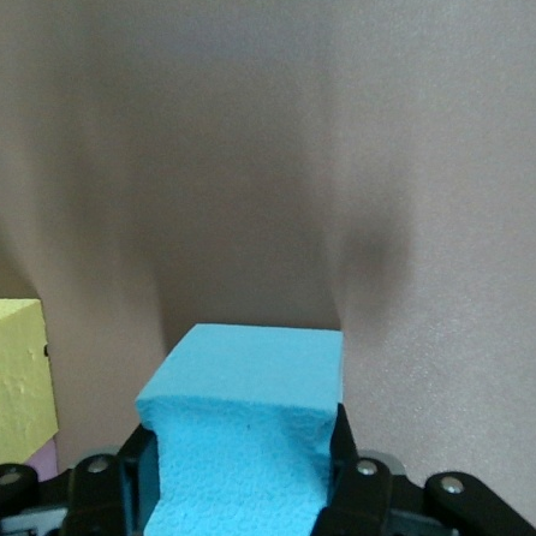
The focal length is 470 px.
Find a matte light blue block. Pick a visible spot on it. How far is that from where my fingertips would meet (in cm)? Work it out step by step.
Where the fingertips would meet: pixel (248, 442), depth ≈ 16.4 cm
Matte light blue block: pixel (240, 404), depth ≈ 12.2 cm
Ahead = object depth - fingertip depth = 12.2 - 16.4 = -4.2 cm
Right of the fingertips ≈ 0.1 cm
Down from the fingertips ≈ -2.6 cm
Total distance = √(ahead² + right² + down²) = √((-4.2)² + 0.1² + (-2.6)²) = 4.9 cm
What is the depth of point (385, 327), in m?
0.18
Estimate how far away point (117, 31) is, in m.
0.17
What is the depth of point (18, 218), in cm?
19.0
